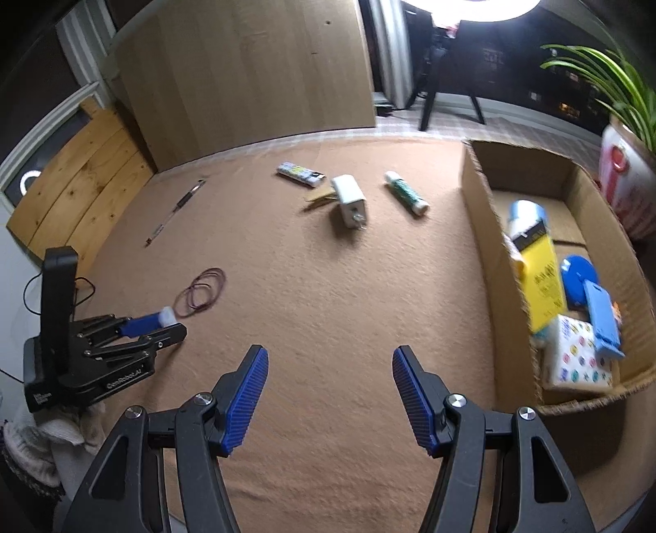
| the spot at pixel [440, 438] distance from lens | 2.4 inches |
| the spot at pixel [232, 112] camera range | 15.3 inches |
| dist the spot at pixel [393, 224] to the spot at pixel [440, 438] | 8.7 inches |
| the spot at pixel [232, 112] to the spot at pixel [484, 194] straight line | 18.4 inches |
| the spot at pixel [369, 206] depth (from camera) | 10.6 inches |
| extra camera distance the spot at pixel [393, 224] compared to the spot at pixel [484, 194] | 3.1 inches |
| the spot at pixel [345, 307] camera range | 8.4 inches |
